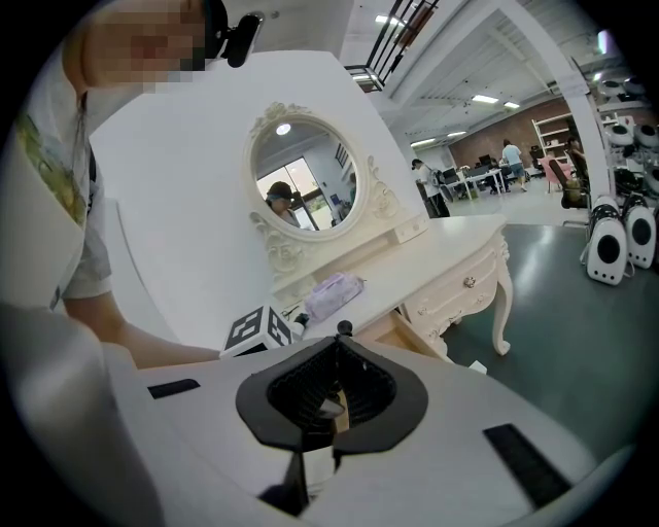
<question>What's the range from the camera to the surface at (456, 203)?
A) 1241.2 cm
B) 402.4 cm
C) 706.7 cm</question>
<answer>B</answer>
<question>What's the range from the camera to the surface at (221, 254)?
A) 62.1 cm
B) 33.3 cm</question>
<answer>A</answer>
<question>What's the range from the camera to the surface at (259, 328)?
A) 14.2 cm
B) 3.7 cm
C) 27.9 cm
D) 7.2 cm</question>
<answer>A</answer>
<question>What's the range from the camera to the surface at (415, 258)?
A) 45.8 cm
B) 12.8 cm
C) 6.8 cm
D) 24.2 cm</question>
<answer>A</answer>
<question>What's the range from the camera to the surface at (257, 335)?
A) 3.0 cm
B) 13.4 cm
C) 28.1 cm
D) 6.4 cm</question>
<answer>B</answer>
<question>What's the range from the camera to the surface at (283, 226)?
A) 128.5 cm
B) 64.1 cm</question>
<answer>B</answer>
